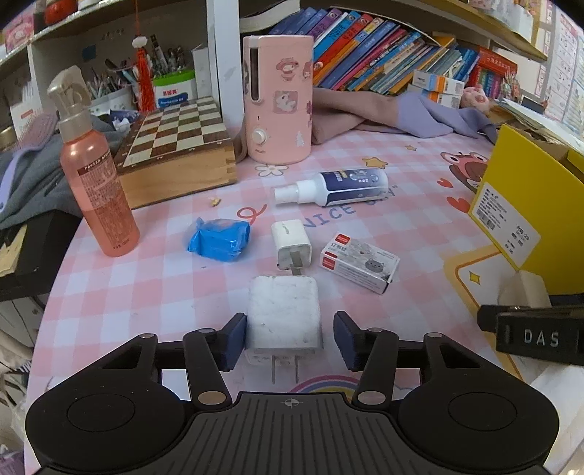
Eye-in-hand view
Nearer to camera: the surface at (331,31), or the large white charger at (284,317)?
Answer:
The large white charger at (284,317)
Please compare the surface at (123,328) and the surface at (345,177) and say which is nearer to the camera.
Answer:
The surface at (123,328)
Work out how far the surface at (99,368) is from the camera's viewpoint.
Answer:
6.3 cm
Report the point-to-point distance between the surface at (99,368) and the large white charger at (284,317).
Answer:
9.5 cm
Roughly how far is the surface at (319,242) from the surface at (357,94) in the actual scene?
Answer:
35.1 cm
